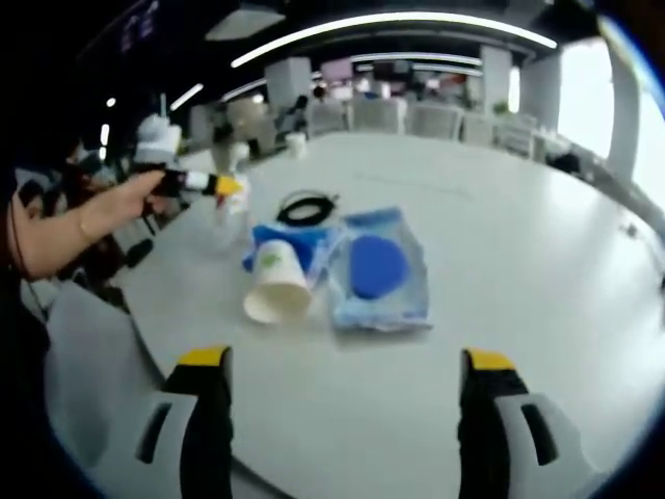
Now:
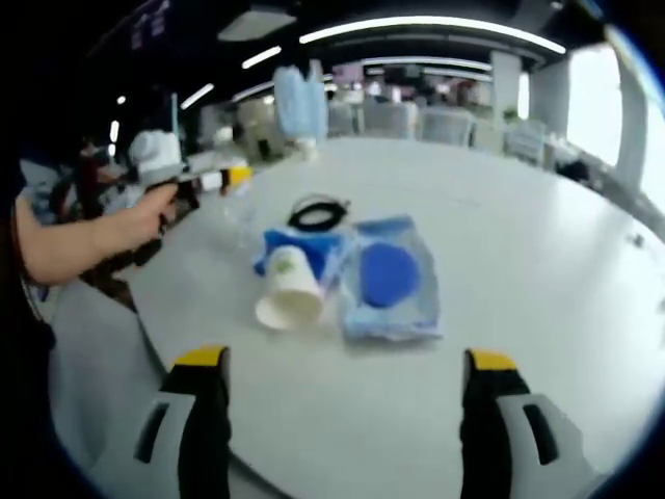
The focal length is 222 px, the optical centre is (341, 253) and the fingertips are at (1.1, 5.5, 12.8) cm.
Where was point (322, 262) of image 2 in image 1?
[310, 255]
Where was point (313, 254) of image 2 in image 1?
[301, 247]
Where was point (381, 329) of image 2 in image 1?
[371, 321]
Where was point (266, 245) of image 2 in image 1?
[254, 241]
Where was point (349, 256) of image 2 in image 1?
[338, 249]
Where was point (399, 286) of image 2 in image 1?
[388, 277]
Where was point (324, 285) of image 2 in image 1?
[312, 278]
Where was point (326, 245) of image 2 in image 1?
[314, 239]
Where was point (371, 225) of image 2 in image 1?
[360, 217]
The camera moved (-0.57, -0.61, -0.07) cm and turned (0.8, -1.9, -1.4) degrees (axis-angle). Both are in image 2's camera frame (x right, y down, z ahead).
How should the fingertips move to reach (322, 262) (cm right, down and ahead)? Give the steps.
Match in image 1: (310, 255)
Lens distortion: small
With the camera's turn undone = (310, 255) rotated by (-0.8, 1.9, 1.4) degrees = (317, 257)
Shift in x = 317 - 322 = -5 px, too small to triangulate
Depth ≈ 28.9 cm
Right of the camera = (x - centre x) · depth / focal length = (322 - 341) · 28.9 / 222 = -2.5 cm
Down from the camera = (y - centre y) · depth / focal length = (262 - 253) · 28.9 / 222 = 1.2 cm
Offset = (right, down, depth) - fingertips = (-2.5, 1.2, 28.9) - (1.1, 5.5, 12.8) = (-3.6, -4.3, 16.1) cm
Would closing now pinch that exact spot? no
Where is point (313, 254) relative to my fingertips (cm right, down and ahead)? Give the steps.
Match in image 1: (301, 247)
Lens distortion: small
With the camera's turn undone = (301, 247) rotated by (-0.8, 1.9, 1.4) degrees = (309, 249)
Shift in y = 249 - 254 = -5 px, too small to triangulate
Depth ≈ 29.5 cm
Right of the camera = (x - centre x) · depth / focal length = (313 - 341) · 29.5 / 222 = -3.7 cm
Down from the camera = (y - centre y) · depth / focal length = (254 - 253) · 29.5 / 222 = 0.1 cm
Offset = (right, down, depth) - fingertips = (-3.7, 0.1, 29.5) - (1.1, 5.5, 12.8) = (-4.8, -5.4, 16.7) cm
Would closing now pinch that exact spot? no
